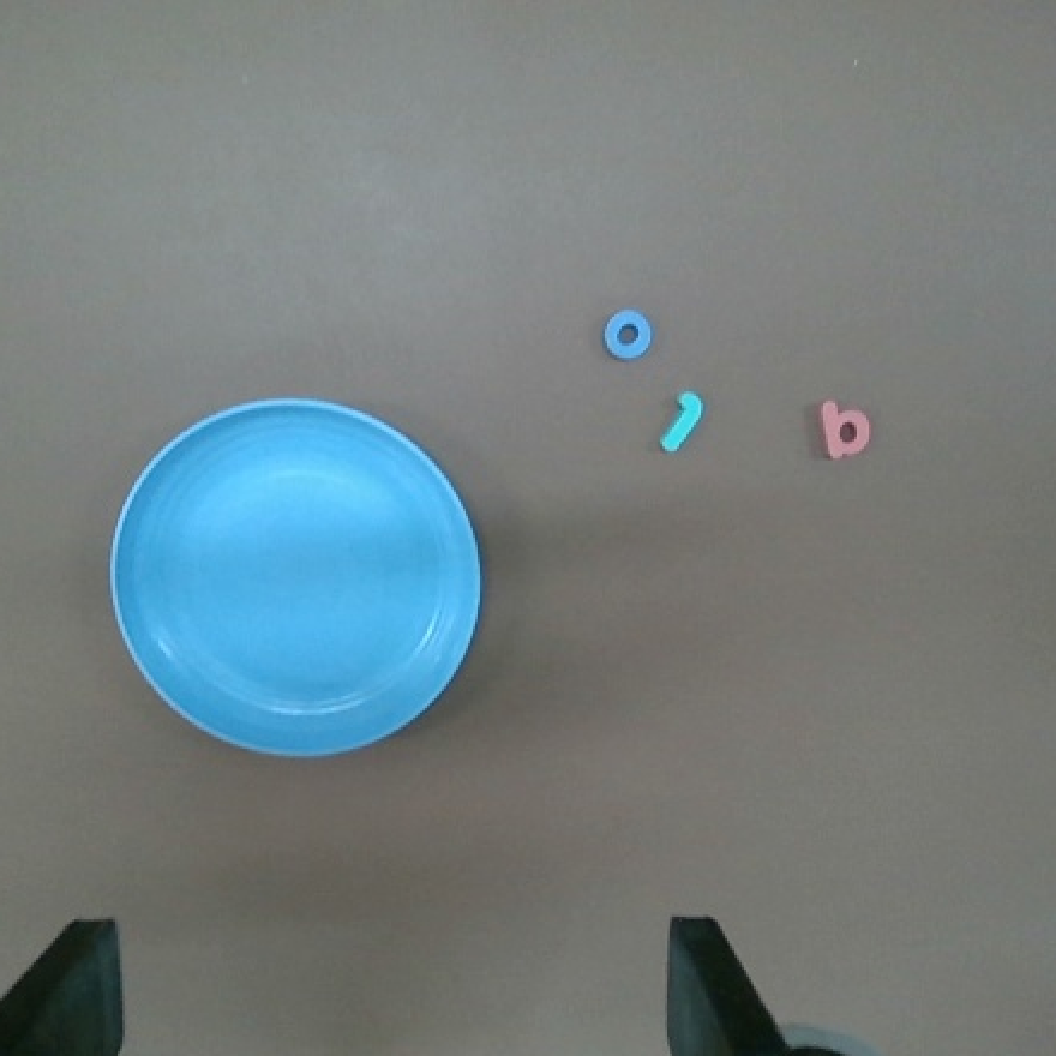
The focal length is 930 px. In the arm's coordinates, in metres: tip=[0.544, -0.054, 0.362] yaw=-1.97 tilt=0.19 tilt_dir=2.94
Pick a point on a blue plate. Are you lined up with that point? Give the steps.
Blue plate: pixel (294, 579)
Spot straight below the gripper: (411, 520)
Gap right in the picture: about -0.066 m
Gap up in the picture: about -0.033 m
Picture right, in the arm's axes = (cos(yaw), sin(yaw)) = (cos(-1.97), sin(-1.97)) = (-0.389, -0.921)
Picture up, in the arm's axes = (-sin(yaw), cos(yaw)) = (0.921, -0.389)
Move = gap right * picture right + gap up * picture up = -0.066 * (-0.389, -0.921) + (-0.033) * (0.921, -0.389) = (-0.005, 0.074) m
Target = tip + move = (0.544, -0.054) + (-0.005, 0.074) = (0.539, 0.020) m
Length of the move = sqrt((-0.005)^2 + 0.074^2) = 0.074 m
Lined up (within 0.02 m)? 0.074 >= 0.02, so no
